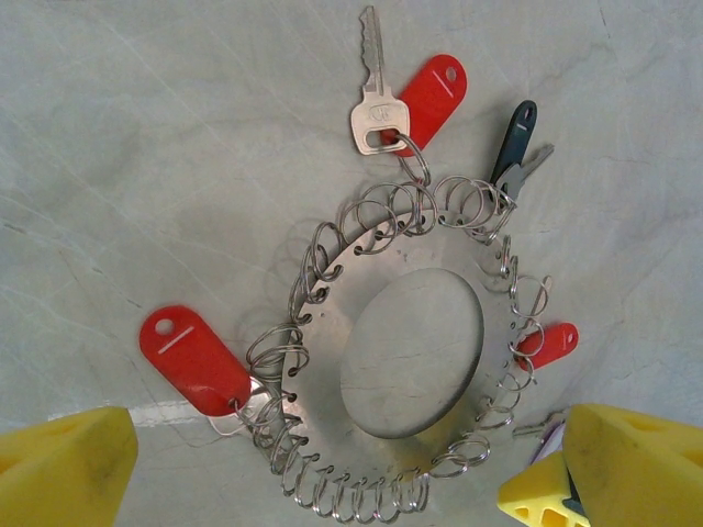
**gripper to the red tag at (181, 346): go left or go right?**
Left.

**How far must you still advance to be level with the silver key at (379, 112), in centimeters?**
11.1 centimeters.

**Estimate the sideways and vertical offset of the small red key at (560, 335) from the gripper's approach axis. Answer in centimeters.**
13.0 centimeters to the right / 8.0 centimeters down.

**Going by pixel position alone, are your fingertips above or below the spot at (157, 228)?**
Below.

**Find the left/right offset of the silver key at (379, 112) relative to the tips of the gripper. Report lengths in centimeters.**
1.3 centimeters to the right.

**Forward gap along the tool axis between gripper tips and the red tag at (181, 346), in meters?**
0.053 meters.

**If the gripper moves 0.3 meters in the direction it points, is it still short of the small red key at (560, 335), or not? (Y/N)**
N.

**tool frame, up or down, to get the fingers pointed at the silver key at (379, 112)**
Up.

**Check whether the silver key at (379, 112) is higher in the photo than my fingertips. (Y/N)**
Y.

